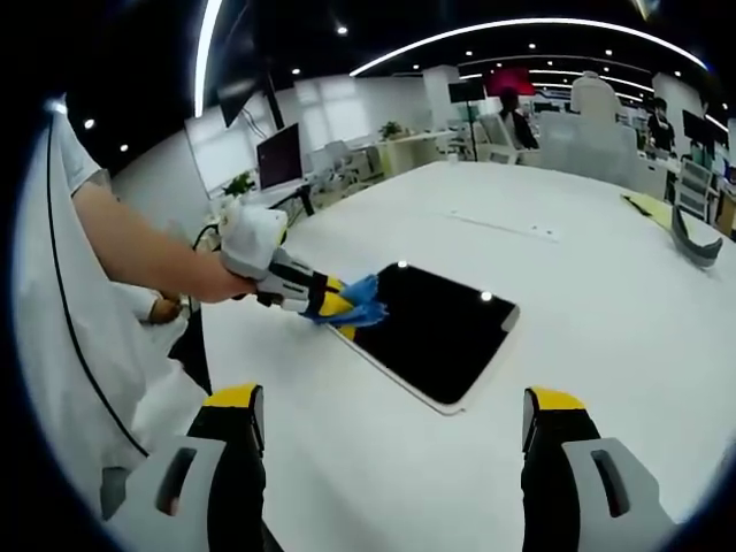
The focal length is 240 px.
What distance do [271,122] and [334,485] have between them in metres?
4.871

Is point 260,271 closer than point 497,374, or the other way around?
point 497,374

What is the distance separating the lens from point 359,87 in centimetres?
400.5

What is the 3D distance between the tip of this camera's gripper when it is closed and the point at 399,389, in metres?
0.113

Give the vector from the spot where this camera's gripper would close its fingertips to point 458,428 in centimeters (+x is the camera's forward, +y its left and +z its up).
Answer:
(4.9, -5.5, -7.4)

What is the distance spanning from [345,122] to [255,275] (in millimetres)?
5096

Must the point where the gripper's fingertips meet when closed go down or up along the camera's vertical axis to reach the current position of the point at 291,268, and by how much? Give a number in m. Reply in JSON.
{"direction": "up", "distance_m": 0.071}

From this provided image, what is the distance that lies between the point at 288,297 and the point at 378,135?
543.7cm

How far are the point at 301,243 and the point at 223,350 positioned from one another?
36.6 centimetres

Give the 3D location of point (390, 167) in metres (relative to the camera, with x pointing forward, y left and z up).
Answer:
(3.817, -0.136, 1.934)

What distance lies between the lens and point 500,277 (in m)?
0.321

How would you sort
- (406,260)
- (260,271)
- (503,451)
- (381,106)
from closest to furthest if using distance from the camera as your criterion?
(503,451), (260,271), (406,260), (381,106)

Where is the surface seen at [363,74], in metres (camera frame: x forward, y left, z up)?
(3.942, 0.413, 4.622)

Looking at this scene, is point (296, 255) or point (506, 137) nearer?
point (296, 255)

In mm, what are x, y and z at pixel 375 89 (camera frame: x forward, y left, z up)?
(4189, 157, 4303)

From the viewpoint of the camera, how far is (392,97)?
14.593 feet

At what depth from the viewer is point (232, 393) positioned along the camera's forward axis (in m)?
0.089

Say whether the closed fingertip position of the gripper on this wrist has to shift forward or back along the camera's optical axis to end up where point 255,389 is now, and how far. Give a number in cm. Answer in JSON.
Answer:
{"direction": "back", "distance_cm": 3.1}

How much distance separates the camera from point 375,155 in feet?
13.869

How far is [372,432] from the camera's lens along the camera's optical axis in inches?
7.60

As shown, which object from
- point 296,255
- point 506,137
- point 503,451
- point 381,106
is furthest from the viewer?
point 381,106

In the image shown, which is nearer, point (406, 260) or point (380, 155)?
point (406, 260)

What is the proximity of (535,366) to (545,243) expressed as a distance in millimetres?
258

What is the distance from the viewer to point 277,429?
209mm

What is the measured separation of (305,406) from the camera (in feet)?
0.755

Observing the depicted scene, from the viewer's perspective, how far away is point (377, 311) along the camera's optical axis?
12.70 inches
